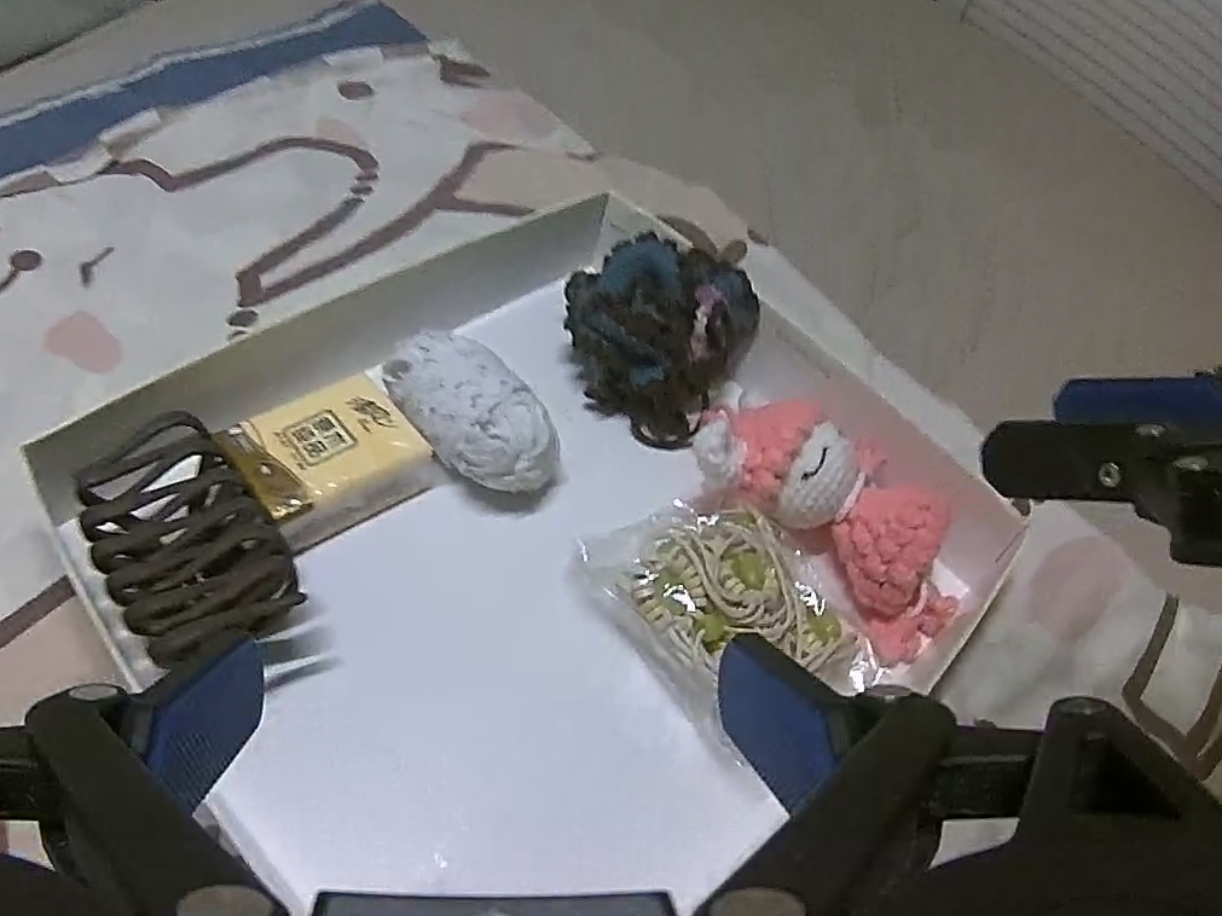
To push the pink crocheted doll at pixel 845,499 out of the shot without it ever being centred, should the camera turn right or left?
Answer:
left
If the robot collected items in top-down order as shown in the photo, which of the pink crocheted doll at pixel 845,499 or the dark blue-and-brown yarn scrunchie at pixel 664,330 would be collected later?
Answer:
the pink crocheted doll
Scanning the image column by column from left to right, which do you reach first, the pink crocheted doll at pixel 845,499 or the pale grey yarn ball at pixel 482,427?
Answer:
the pale grey yarn ball
